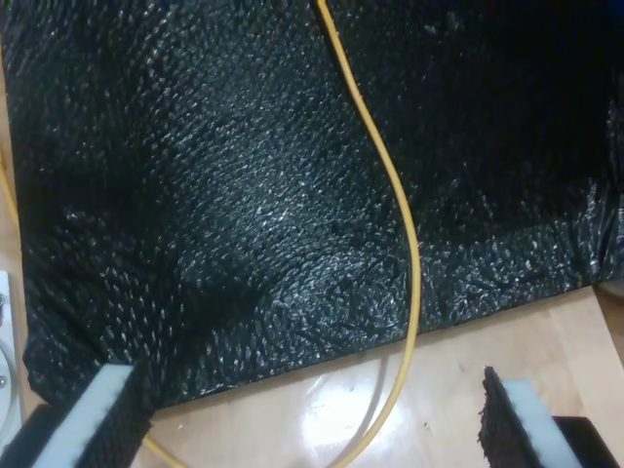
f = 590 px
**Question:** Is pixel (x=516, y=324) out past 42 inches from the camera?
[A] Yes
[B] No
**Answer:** [B]

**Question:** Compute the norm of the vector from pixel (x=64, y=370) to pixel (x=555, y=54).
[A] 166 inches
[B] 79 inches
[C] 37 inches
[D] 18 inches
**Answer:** [D]

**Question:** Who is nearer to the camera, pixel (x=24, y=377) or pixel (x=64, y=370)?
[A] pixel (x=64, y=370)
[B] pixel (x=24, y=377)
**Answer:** [A]

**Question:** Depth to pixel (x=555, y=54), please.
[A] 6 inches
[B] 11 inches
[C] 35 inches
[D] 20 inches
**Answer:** [D]

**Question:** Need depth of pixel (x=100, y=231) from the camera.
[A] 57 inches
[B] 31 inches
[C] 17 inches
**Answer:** [C]

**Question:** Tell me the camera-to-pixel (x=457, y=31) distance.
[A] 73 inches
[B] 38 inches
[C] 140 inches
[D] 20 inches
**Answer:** [D]

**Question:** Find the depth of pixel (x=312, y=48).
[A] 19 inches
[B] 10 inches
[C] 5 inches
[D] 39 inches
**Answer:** [A]

